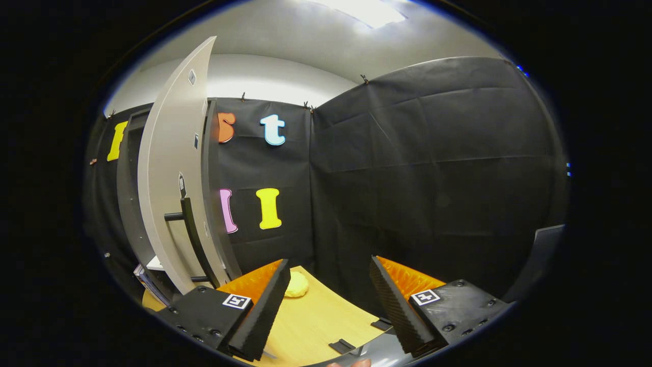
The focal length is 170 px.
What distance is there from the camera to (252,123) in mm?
953

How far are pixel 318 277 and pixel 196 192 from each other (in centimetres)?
129.0

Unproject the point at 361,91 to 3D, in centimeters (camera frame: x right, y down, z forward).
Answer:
(20.2, -64.4, 79.4)

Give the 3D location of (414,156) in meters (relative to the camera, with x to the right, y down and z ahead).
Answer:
(0.363, -0.146, 0.599)

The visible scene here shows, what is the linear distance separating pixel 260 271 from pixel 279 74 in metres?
1.73

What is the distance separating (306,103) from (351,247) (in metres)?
1.35

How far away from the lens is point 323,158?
3.689 feet

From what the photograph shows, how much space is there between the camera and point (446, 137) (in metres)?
0.47

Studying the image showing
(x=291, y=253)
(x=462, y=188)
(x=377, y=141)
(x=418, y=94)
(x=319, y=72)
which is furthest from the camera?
(x=319, y=72)

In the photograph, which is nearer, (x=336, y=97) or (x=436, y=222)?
(x=436, y=222)

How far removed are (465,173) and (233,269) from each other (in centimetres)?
88.6

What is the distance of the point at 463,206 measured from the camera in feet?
1.45

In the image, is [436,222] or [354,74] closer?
[436,222]

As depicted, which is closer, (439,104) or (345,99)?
(439,104)

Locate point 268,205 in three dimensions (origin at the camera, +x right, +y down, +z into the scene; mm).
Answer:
(-387, 132, 1022)

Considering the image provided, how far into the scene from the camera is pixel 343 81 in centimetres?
179.1

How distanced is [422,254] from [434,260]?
0.07 metres

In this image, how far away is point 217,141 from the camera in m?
0.56

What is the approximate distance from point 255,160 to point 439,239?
1115 millimetres

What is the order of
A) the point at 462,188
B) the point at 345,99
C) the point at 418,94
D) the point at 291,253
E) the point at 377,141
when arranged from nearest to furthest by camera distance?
the point at 462,188
the point at 418,94
the point at 377,141
the point at 345,99
the point at 291,253

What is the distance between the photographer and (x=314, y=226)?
1228 millimetres

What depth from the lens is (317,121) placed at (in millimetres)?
1199

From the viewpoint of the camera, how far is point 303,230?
3.866ft
